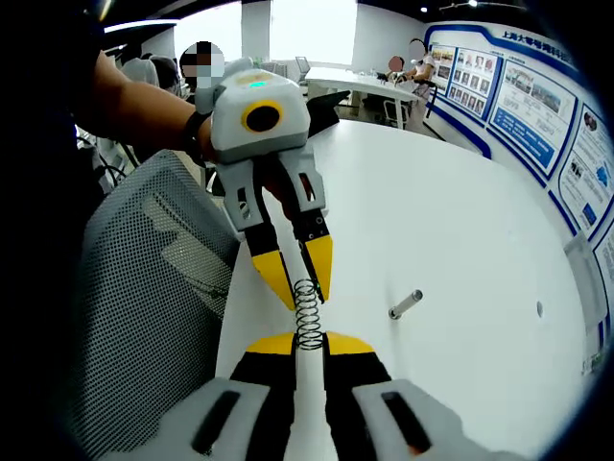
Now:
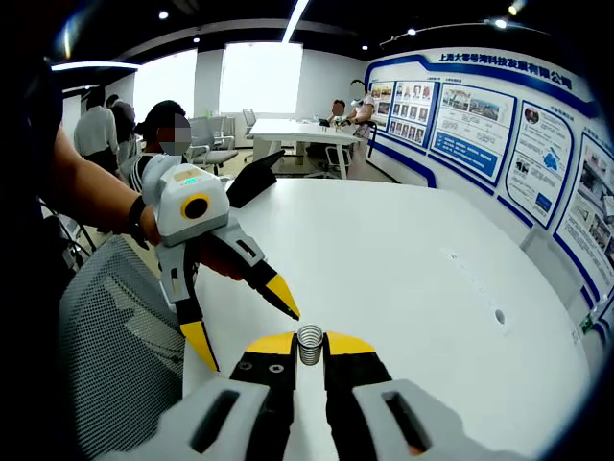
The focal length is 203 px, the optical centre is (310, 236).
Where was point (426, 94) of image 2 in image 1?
[488, 67]
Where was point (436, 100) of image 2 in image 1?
[498, 75]
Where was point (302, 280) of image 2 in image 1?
[366, 222]
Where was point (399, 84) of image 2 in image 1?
[461, 51]
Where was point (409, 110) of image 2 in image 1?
[470, 79]
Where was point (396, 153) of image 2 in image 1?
[454, 120]
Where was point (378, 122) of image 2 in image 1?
[438, 85]
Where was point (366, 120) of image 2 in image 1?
[425, 79]
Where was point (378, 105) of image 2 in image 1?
[438, 68]
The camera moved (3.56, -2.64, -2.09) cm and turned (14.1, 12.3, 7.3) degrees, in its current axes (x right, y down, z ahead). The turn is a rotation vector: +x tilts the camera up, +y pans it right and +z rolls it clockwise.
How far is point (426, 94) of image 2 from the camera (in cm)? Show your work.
In image 1: (488, 67)
Lens distortion: too large to triangulate
Depth ≈ 208.5 cm
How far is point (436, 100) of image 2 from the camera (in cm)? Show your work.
In image 1: (498, 75)
Lens distortion: too large to triangulate
Depth ≈ 194.2 cm
